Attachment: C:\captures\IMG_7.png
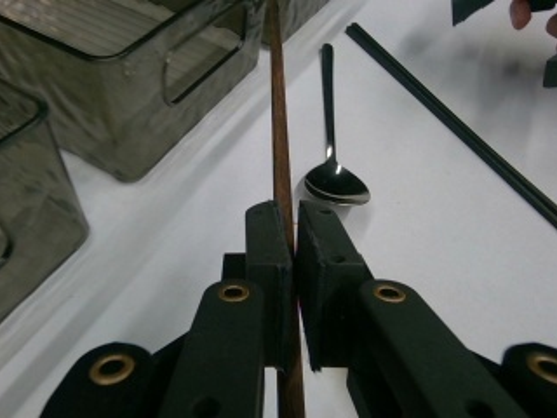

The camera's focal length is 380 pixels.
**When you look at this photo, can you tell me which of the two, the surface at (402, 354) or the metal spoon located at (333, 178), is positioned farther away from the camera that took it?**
The metal spoon located at (333, 178).

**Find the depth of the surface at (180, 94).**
Somewhere near 0.203 m.

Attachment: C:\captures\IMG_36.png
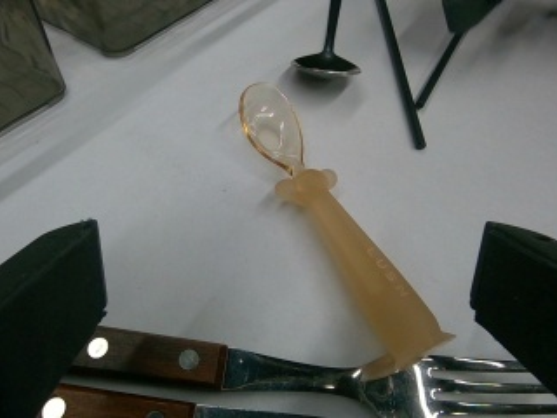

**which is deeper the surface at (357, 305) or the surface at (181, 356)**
The surface at (357, 305) is deeper.

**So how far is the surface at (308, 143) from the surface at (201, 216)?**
Looks like 0.064 m.

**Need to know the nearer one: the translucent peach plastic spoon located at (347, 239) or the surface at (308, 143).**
The translucent peach plastic spoon located at (347, 239), by the look of it.

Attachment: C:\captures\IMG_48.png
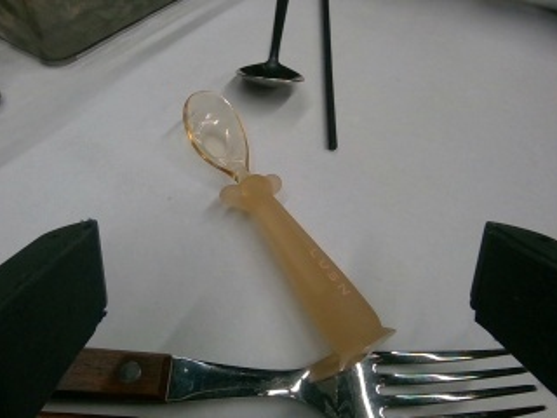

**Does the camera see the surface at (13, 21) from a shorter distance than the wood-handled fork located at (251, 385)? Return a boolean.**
False

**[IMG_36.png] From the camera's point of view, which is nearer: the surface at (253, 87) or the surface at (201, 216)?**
Closer: the surface at (201, 216)

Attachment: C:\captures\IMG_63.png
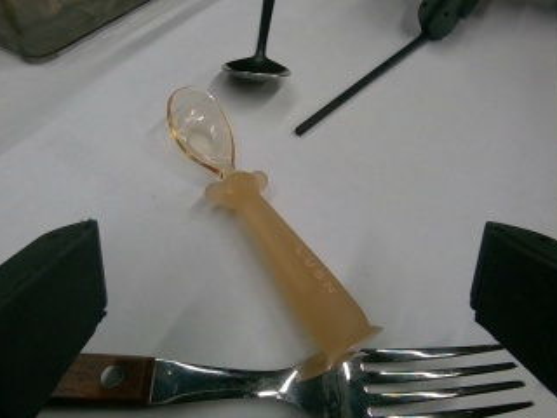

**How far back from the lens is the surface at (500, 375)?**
Close to 0.130 m.

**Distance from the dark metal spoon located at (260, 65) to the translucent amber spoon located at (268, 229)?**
Estimated: 0.108 m.

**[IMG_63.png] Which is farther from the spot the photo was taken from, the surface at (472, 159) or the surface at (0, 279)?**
My answer is the surface at (472, 159).

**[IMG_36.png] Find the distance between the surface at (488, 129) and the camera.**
The depth is 0.199 m.

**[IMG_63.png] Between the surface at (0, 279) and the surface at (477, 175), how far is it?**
Estimated: 0.197 m.

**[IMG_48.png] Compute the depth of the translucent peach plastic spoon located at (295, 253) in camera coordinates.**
The translucent peach plastic spoon located at (295, 253) sits about 0.130 m away.

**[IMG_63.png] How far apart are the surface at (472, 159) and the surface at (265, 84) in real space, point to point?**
Roughly 0.114 m in a straight line.

